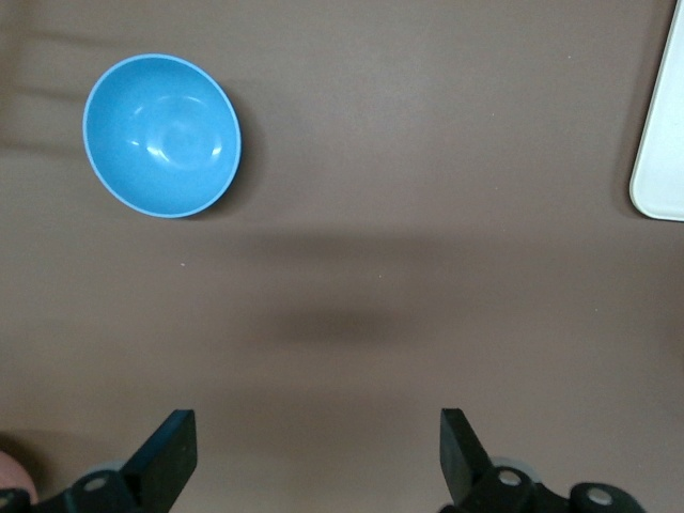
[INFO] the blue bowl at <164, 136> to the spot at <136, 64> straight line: 7 cm
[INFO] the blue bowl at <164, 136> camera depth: 39 cm
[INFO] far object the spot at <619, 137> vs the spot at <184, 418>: the spot at <619, 137>
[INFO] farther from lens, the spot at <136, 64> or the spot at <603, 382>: the spot at <603, 382>
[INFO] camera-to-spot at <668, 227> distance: 41 cm
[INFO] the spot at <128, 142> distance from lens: 37 cm
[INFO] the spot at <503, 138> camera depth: 40 cm
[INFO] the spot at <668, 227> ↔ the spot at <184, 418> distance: 48 cm
